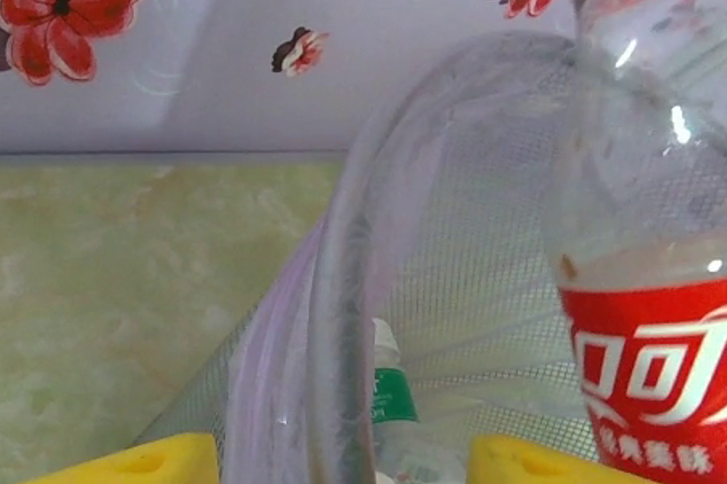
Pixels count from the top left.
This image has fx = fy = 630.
**Question:** how far is the green-and-white label at pixel x=393, y=401 away from the gripper tips
[m] Roughly is fine.
**Answer:** About 0.23 m.

**Question:** What up/down adjustment of the end effector, in its own frame, centers it on the bottle at pixel x=422, y=478? [m] Roughly is fine.
**Answer:** 0.19 m down.

**Question:** gripper has to go right for the bottle at pixel x=422, y=478?
**Answer:** Yes.

**Question:** Please estimate how far the bottle at pixel x=422, y=478 lies ahead of the gripper tips along its pointing axis. [m] Roughly is fine.
**Answer:** About 0.15 m.

